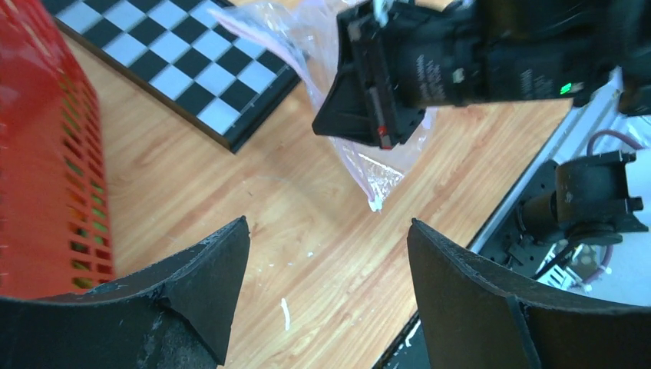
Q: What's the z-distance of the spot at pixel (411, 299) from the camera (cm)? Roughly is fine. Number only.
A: 40
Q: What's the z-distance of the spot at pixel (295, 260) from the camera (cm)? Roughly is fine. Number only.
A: 39
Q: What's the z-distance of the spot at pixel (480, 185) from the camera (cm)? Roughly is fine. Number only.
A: 46
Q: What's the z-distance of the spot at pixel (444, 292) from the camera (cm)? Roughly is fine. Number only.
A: 10
